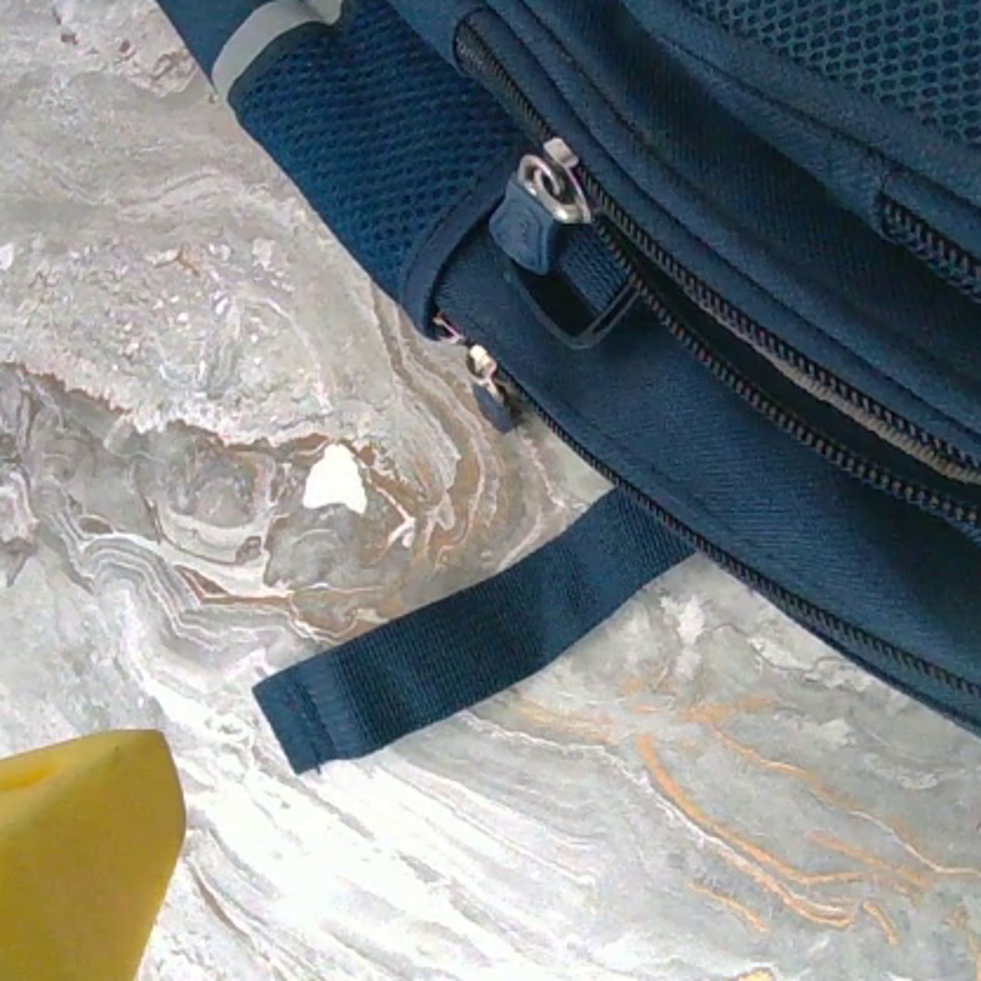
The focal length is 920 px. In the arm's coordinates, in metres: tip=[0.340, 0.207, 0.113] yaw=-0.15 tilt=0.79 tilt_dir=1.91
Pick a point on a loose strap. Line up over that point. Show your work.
Loose strap: pixel (490, 622)
Where the gripper would land: (846, 707)
Error right in the picture: about -0.075 m
Error up in the picture: about 0.018 m
Picture right, in the arm's axes = (cos(yaw), sin(yaw)) = (cos(-0.15), sin(-0.15)) = (0.989, -0.149)
Picture up, in the arm's axes = (-sin(yaw), cos(yaw)) = (0.149, 0.989)
Move = error right * picture right + error up * picture up = -0.075 * (0.989, -0.149) + 0.018 * (0.149, 0.989) = (-0.071, 0.029) m
Goal = tip + move = (0.340, 0.207) + (-0.071, 0.029) = (0.269, 0.236) m
Length of the move = sqrt((-0.071)^2 + 0.029^2) = 0.077 m
Lined up before the move (within 0.02 m)? 0.077 >= 0.02, so no
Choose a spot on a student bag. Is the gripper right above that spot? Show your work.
Student bag: pixel (925, 139)
Where the gripper would land: (846, 707)
Error right in the picture: about 0.035 m
Error up in the picture: about 0.062 m
Picture right, in the arm's axes = (cos(yaw), sin(yaw)) = (cos(-0.15), sin(-0.15)) = (0.989, -0.149)
Picture up, in the arm's axes = (-sin(yaw), cos(yaw)) = (0.149, 0.989)
Move = error right * picture right + error up * picture up = 0.035 * (0.989, -0.149) + 0.062 * (0.149, 0.989) = (0.044, 0.056) m
Goal = tip + move = (0.340, 0.207) + (0.044, 0.056) = (0.384, 0.263) m
Length of the move = sqrt(0.044^2 + 0.056^2) = 0.071 m
Lined up (within 0.02 m)? 0.071 >= 0.02, so no
